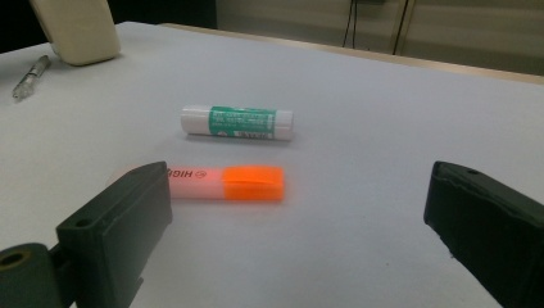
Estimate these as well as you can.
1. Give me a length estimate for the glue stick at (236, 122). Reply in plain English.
The longest side of the glue stick at (236, 122) is approximately 9.6 centimetres.
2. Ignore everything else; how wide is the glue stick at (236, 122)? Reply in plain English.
Width-wise, the glue stick at (236, 122) comes in at 2.4 centimetres.
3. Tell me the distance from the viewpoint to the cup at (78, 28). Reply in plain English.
Measured from the camera, the cup at (78, 28) is 37.0 centimetres away.
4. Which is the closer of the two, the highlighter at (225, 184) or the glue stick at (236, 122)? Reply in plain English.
Of the highlighter at (225, 184) and the glue stick at (236, 122), nearest the camera position is the highlighter.
